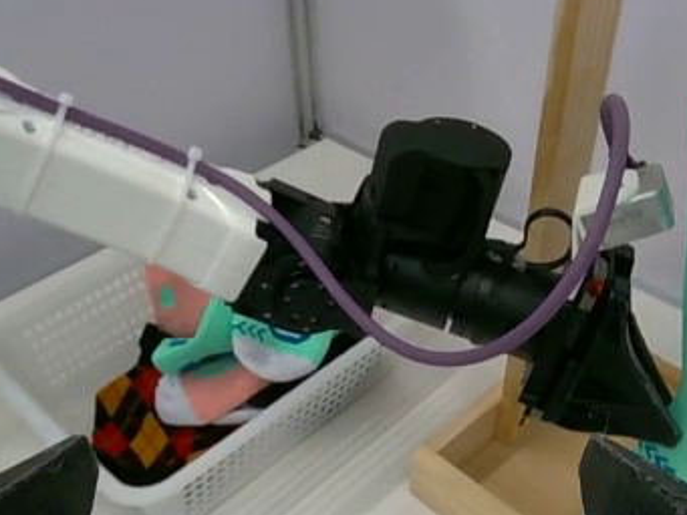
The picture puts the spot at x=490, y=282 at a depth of 43.6 centimetres.
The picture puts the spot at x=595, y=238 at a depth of 38.5 centimetres.
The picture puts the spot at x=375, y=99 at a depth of 107.9 centimetres.
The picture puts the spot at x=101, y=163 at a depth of 39.1 centimetres.
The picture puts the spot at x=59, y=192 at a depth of 39.2 centimetres.
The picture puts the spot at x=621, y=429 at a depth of 46.9 centimetres.
